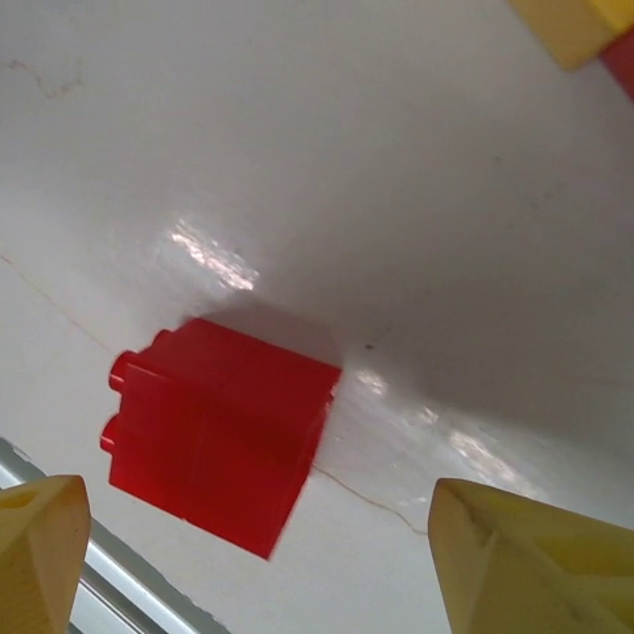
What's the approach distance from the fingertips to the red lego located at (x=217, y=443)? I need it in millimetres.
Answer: 8 millimetres
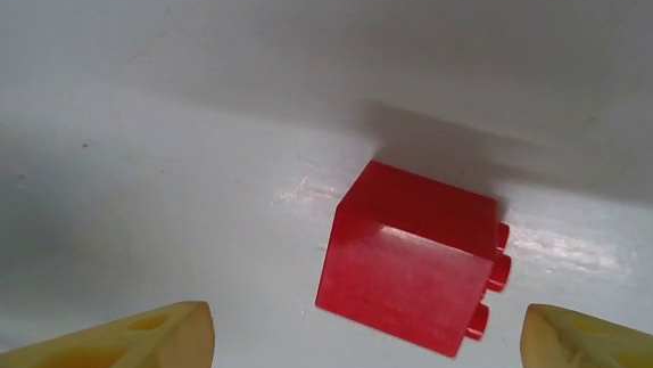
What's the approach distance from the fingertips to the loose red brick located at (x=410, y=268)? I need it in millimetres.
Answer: 15 millimetres
